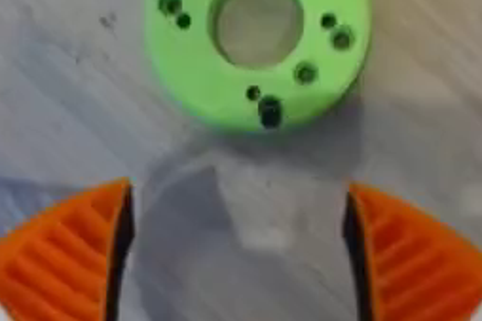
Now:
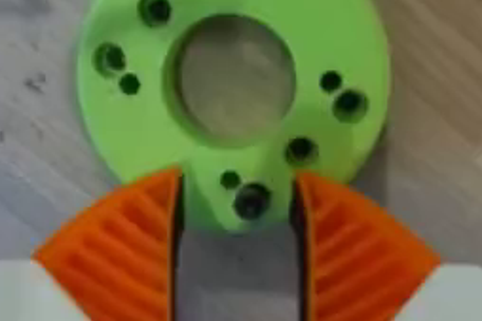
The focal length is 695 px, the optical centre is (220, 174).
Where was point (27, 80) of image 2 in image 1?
[101, 18]
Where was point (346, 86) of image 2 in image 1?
[339, 26]
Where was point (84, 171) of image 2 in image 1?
[139, 89]
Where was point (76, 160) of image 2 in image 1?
[134, 80]
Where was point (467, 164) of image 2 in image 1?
[426, 91]
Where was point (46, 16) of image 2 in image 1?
out of view
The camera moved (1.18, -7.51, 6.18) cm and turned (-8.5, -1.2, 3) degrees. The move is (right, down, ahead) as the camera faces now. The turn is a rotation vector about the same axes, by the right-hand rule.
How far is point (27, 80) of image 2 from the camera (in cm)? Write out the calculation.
In image 1: (101, 18)
Lens distortion: small
Corrected for the turn = (101, 18) rotated by (8.5, 1.2, -3) degrees = (100, -88)
Parallax in y = -88 - 80 = -168 px
Pixels from centre = -88 - 174 = -262 px
Depth = (focal length × move down - pixels from centre × move ahead) / parallax = (695 × (-7.51) - (-262) × 6.18) / (-168) = (-5219.45 - (-1619.16)) / (-168) = -3600.29 / (-168) = 21.4 cm
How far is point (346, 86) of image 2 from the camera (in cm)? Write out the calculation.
In image 1: (339, 26)
Lens distortion: small
Corrected for the turn = (339, 26) rotated by (8.5, 1.2, -3) degrees = (349, -94)
Parallax in y = -94 - 86 = -180 px
Pixels from centre = -94 - 174 = -268 px
Depth = (focal length × move down - pixels from centre × move ahead) / parallax = (695 × (-7.51) - (-268) × 6.18) / (-180) = (-5219.45 - (-1656.24)) / (-180) = -3563.21 / (-180) = 19.8 cm
